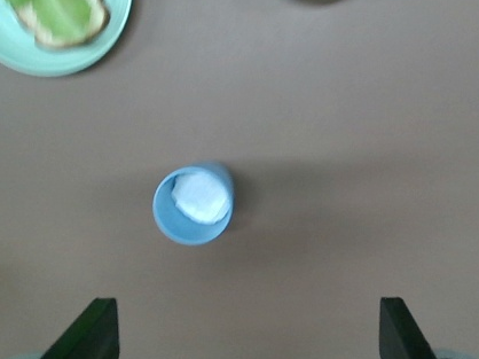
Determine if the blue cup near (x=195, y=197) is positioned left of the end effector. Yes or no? yes
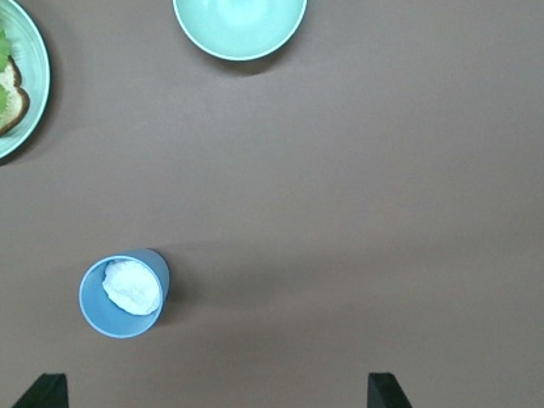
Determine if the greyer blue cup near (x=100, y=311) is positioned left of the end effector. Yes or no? yes
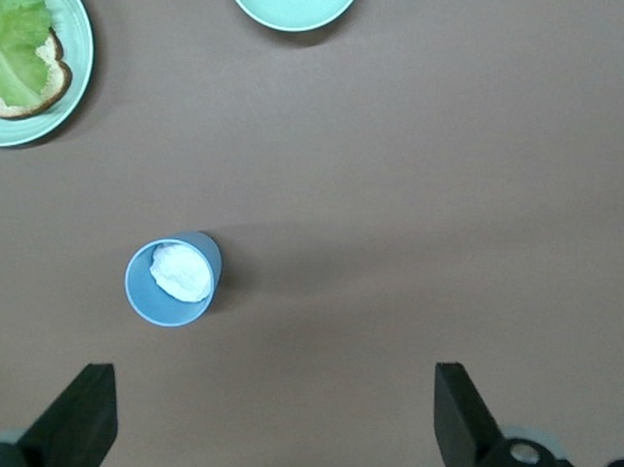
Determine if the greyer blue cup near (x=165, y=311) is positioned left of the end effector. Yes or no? yes
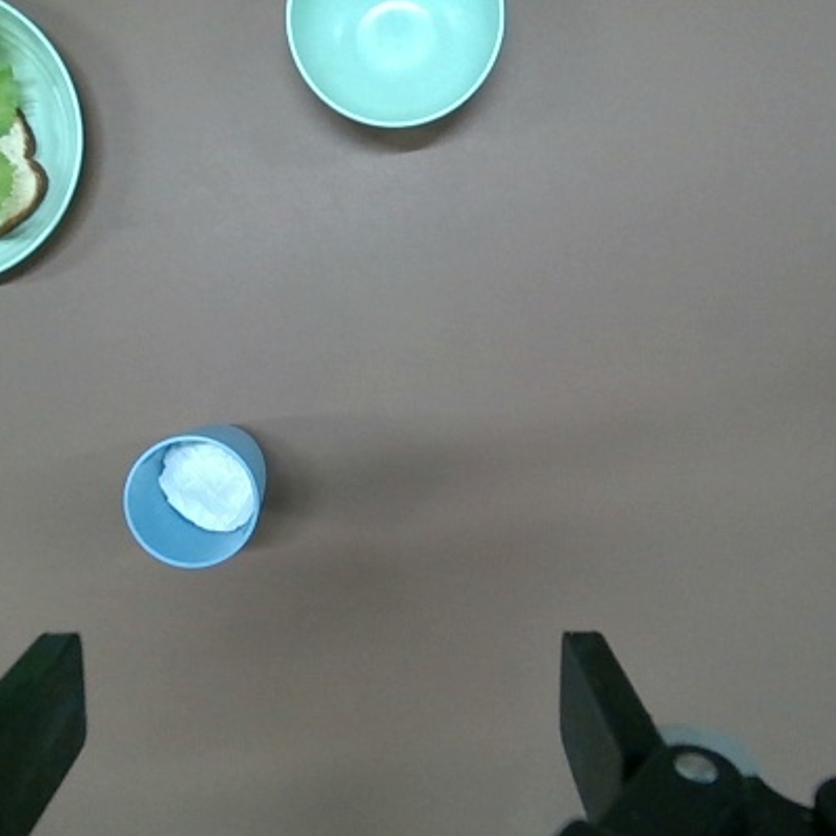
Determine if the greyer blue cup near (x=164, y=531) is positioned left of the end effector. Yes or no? yes
